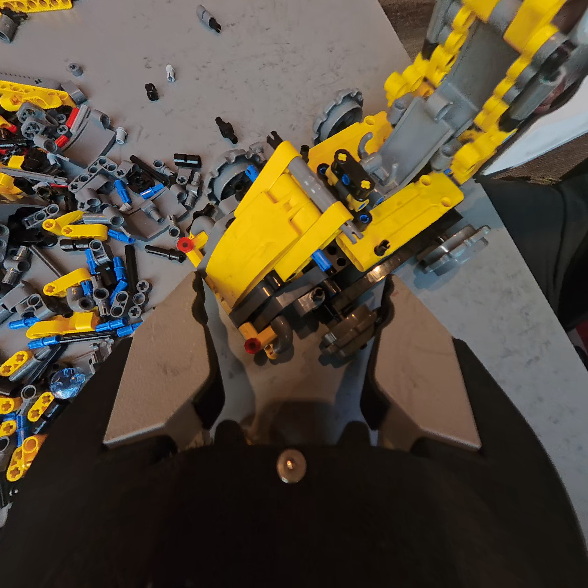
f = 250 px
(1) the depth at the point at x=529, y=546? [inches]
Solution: 1.7 in.
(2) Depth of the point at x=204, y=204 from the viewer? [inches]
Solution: 6.6 in.
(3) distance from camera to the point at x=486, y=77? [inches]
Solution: 3.6 in.
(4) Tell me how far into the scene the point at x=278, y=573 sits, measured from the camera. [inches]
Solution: 1.5 in.
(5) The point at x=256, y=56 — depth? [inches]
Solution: 7.8 in.
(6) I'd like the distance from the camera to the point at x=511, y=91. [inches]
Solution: 3.4 in.
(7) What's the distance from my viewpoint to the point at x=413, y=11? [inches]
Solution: 47.3 in.
